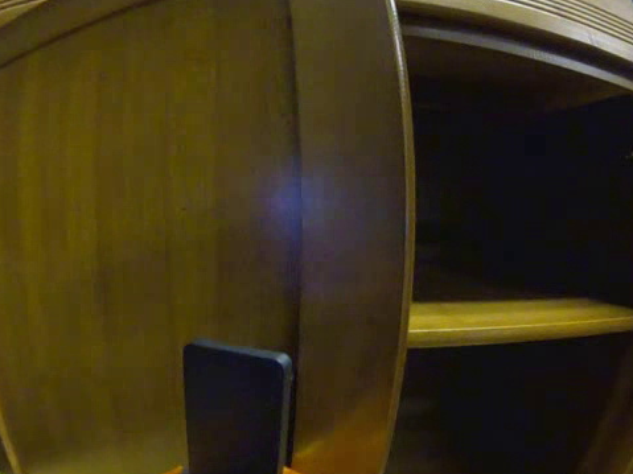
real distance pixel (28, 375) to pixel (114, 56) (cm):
21.1
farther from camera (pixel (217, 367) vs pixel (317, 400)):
pixel (317, 400)
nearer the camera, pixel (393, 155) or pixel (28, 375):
pixel (393, 155)
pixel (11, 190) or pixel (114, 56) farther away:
pixel (11, 190)
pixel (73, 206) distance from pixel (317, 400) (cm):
13.9
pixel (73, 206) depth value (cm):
16.5
